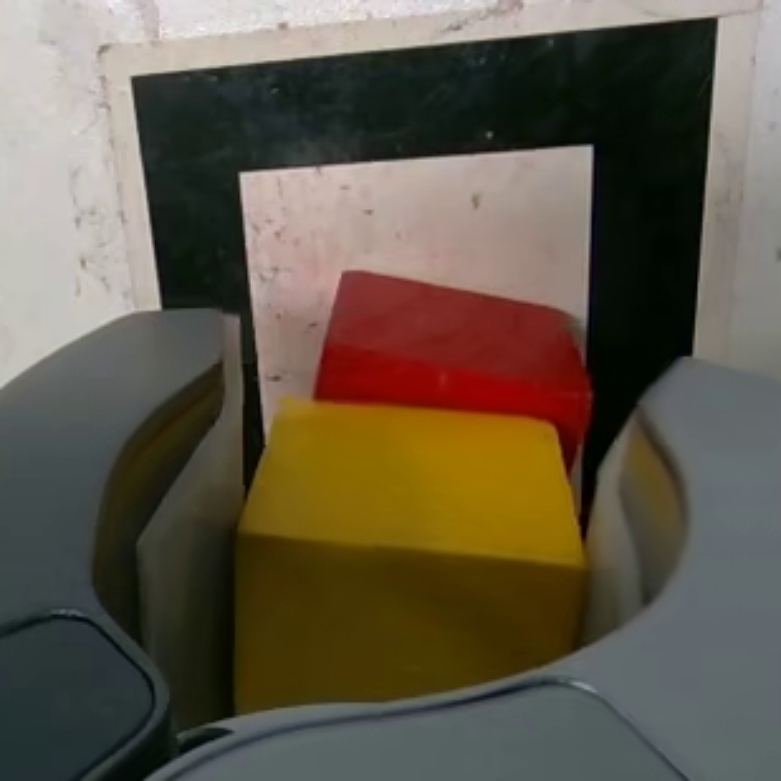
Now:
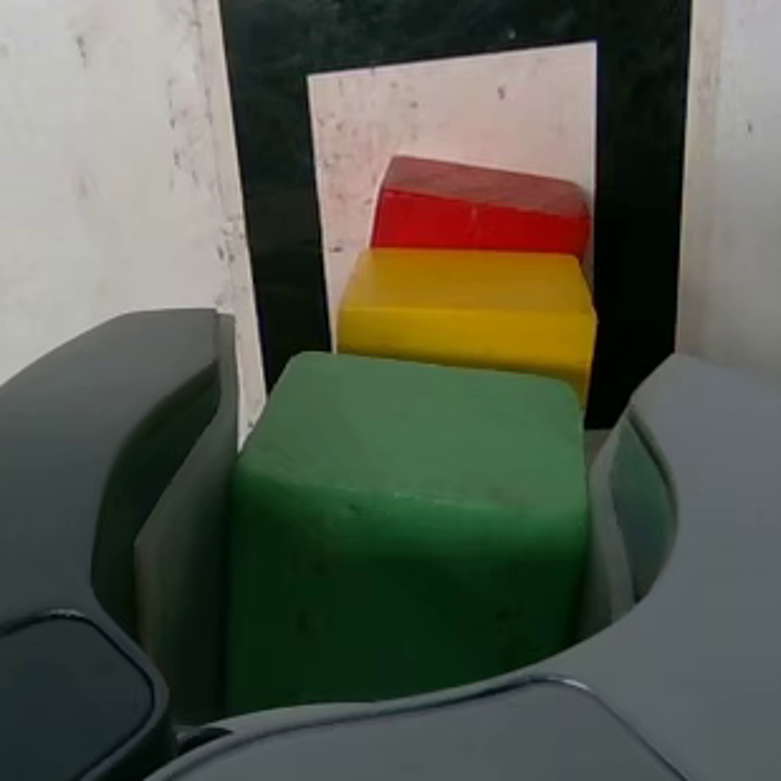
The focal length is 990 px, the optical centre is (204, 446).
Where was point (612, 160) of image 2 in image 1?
[610, 285]
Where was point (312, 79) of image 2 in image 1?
[245, 177]
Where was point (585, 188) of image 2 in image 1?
[575, 316]
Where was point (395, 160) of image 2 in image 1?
[346, 276]
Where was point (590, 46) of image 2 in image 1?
[585, 151]
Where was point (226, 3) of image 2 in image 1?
[140, 83]
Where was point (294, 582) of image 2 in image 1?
moved
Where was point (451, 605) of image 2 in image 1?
moved
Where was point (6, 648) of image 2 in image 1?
on the gripper
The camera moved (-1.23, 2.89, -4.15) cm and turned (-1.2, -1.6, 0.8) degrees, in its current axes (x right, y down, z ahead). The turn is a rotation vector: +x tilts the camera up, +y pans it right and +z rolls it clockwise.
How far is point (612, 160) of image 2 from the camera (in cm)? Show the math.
In image 1: (610, 285)
Lens distortion: small
With the camera's turn undone = (610, 285) rotated by (1.2, 1.6, -0.8) degrees = (642, 256)
Shift in y = 256 - 160 = 96 px
Pixels from centre = 256 - 446 = -190 px
Depth = (focal length · move down - pixels from centre · move ahead) / shift = (990 · 2.89 - (-190) · (-4.15)) / 96 = (2861.1 - 788.5) / 96 = 2072.6 / 96 = 21.6 cm
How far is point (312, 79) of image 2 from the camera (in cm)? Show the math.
In image 1: (245, 177)
Lens distortion: small
With the camera's turn undone = (245, 177) rotated by (1.2, 1.6, -0.8) degrees = (269, 153)
Shift in y = 153 - 79 = 74 px
Pixels from centre = 153 - 446 = -293 px
Depth = (focal length · move down - pixels from centre · move ahead) / shift = (990 · 2.89 - (-293) · (-4.15)) / 74 = (2861.1 - 1215.95) / 74 = 1645.15 / 74 = 22.2 cm
